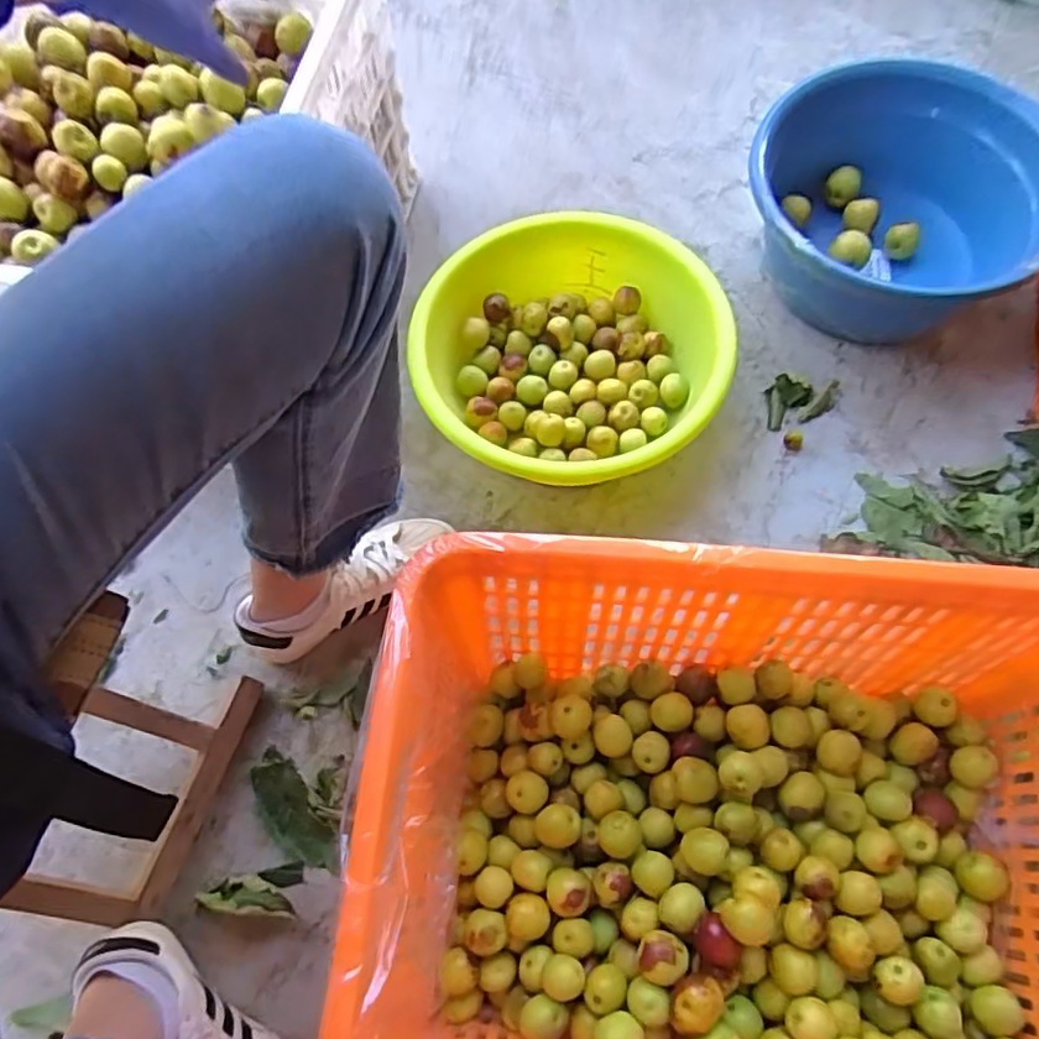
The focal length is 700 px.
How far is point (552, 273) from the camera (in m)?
0.730
